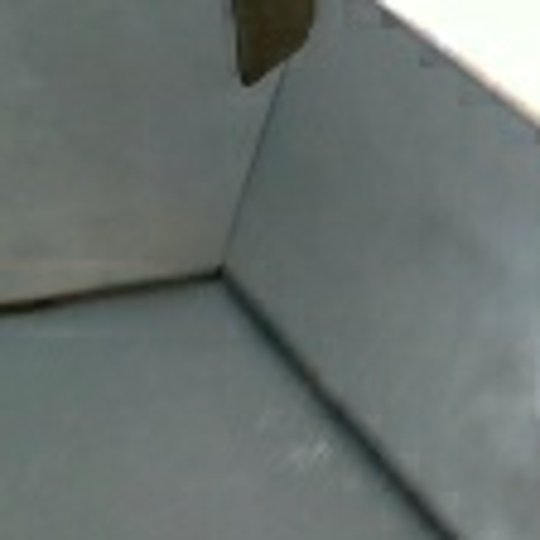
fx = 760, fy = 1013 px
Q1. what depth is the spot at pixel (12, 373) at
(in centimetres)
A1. Depth: 40.0 cm.

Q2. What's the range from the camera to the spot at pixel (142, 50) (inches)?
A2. Looks like 19.8 in.

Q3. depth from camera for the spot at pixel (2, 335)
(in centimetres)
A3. Roughly 41.8 cm from the viewpoint.

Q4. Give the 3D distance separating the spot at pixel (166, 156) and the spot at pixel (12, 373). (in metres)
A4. About 0.155 m, straight-line.

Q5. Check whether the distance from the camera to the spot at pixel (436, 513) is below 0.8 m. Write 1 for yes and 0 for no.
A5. 1

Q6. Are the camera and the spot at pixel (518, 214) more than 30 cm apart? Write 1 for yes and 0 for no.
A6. 1

